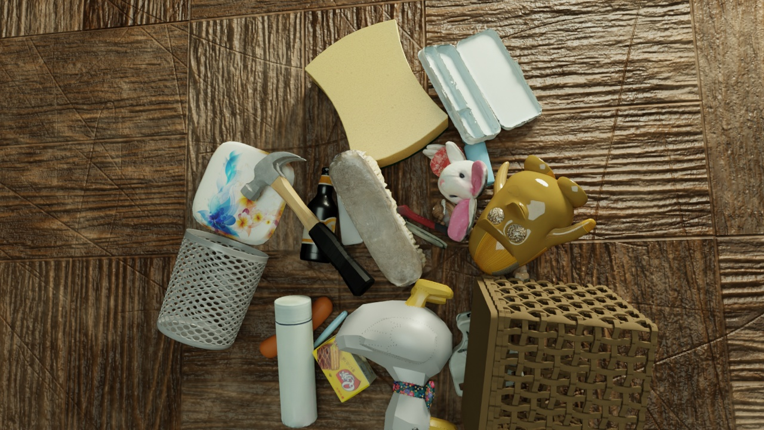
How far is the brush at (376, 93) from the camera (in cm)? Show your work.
Edges: (345, 35), (410, 155)
Physical span across the view ≈ 26.2 cm
Apparent span = √((410 - 345)² + (155 - 35)²) = 136 px
Focal length ≈ 550 px
Distance from the camera = focal length · physical span / apparent span = 550 · 26.2 / 136 = 106.0 cm
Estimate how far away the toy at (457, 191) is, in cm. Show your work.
Edges: (433, 143), (462, 240)
Physical span across the view ≈ 18.0 cm
Apparent span = √((462 - 433)² + (240 - 143)²) = 101 px
Distance from the camera = focal length · physical span / apparent span = 550 · 18.0 / 101 = 98.0 cm
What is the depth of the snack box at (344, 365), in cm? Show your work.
Edges: (328, 338), (360, 392)
Physical span across the view ≈ 11.3 cm
Apparent span = √((360 - 328)² + (392 - 338)²) = 63 px
Distance from the camera = focal length · physical span / apparent span = 550 · 11.3 / 63 = 98.7 cm
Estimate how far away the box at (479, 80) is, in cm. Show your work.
Edges: (440, 44), (490, 139)
Physical span across the view ≈ 20.2 cm
Apparent span = √((490 - 440)² + (139 - 44)²) = 107 px
Distance from the camera = focal length · physical span / apparent span = 550 · 20.2 / 107 = 103.8 cm
